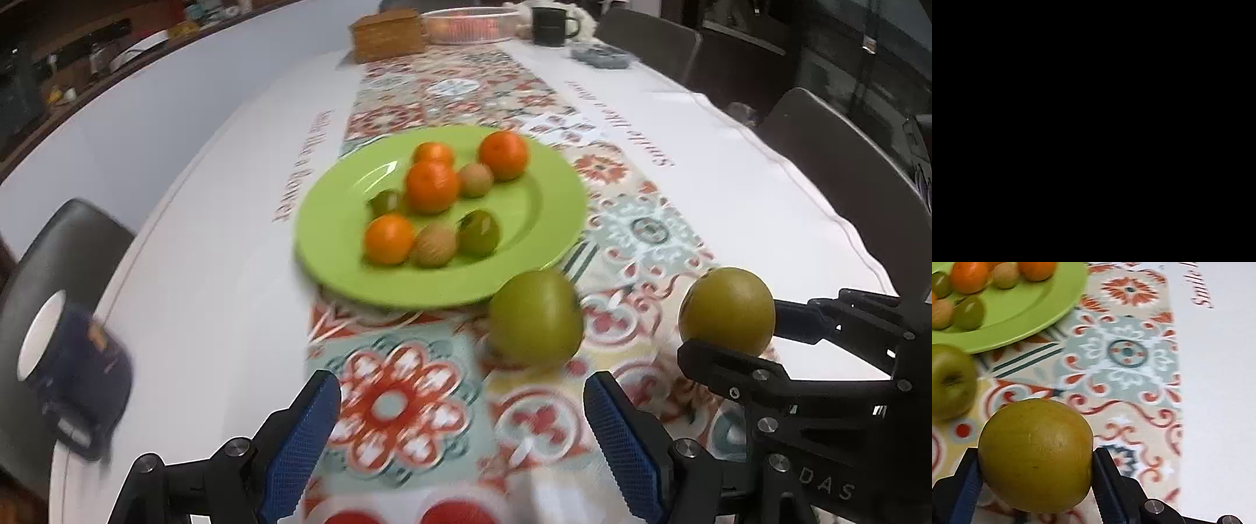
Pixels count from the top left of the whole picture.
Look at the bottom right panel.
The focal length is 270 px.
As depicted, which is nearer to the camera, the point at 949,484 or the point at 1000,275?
the point at 949,484

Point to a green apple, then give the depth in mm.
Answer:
(942, 381), 143 mm

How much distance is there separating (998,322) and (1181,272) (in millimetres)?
236

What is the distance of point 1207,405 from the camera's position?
19.7cm

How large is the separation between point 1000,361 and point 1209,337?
0.190 meters

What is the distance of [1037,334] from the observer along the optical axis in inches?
8.78

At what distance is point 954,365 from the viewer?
14.7 centimetres

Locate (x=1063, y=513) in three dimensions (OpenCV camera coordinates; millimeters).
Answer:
(-15, 68, 144)

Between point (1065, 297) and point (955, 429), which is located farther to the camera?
point (1065, 297)

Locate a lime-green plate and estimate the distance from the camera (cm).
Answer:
[1033, 311], 22.1 cm

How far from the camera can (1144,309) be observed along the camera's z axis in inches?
10.07

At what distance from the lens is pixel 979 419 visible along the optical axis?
0.173 metres

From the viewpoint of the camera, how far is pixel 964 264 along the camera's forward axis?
0.720 ft

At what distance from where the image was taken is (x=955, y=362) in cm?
14.7

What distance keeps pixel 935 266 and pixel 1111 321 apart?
224 millimetres

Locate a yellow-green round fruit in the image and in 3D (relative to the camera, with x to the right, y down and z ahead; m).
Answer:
[1037, 455], at (-0.019, 0.022, 0.093)

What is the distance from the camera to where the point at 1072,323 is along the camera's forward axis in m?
0.235

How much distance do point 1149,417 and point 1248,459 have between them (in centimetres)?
8.4

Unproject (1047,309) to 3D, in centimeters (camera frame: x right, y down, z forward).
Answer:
(-3.7, -6.9, 21.7)

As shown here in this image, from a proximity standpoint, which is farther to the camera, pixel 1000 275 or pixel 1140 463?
pixel 1000 275
